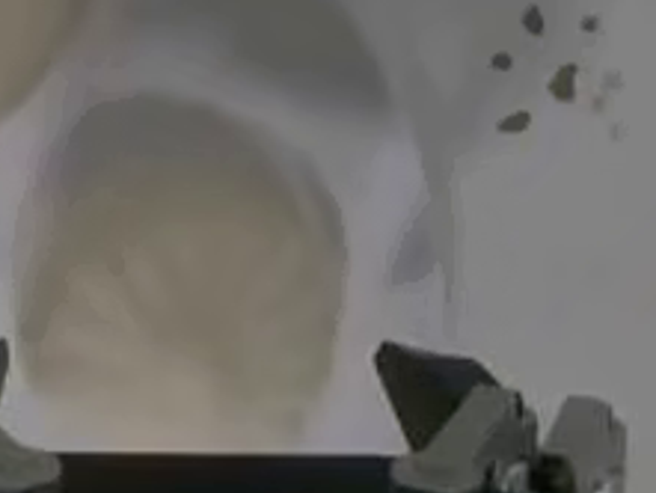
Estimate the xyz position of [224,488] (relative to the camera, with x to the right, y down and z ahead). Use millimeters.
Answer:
(-17, 38, 158)

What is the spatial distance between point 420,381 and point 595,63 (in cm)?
13.1

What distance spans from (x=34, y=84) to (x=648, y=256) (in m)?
0.19

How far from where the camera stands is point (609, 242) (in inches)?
12.00

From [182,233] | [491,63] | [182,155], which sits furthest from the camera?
[491,63]

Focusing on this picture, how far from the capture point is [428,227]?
27.0 centimetres

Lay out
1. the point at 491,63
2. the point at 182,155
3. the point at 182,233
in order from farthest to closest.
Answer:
1. the point at 491,63
2. the point at 182,155
3. the point at 182,233

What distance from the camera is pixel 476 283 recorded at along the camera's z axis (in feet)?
0.96

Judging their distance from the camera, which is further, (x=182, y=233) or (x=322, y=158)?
(x=322, y=158)

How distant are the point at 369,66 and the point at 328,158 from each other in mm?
27

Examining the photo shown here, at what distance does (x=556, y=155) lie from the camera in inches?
11.61

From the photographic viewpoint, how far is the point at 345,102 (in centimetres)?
25.7

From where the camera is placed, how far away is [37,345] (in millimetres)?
241

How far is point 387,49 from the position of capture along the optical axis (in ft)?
0.90

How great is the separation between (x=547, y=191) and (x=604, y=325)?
0.145 ft

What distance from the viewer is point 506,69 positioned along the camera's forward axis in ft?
0.94

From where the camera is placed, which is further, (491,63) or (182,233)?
(491,63)

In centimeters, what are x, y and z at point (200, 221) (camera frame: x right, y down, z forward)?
(-2.9, -0.6, 22.2)

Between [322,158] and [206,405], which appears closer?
[206,405]

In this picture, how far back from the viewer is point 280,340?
9.34 inches

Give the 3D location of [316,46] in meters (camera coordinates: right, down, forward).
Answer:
(-0.003, -0.052, 0.251)

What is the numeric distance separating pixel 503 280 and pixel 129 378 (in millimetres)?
120

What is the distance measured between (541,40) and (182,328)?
138mm
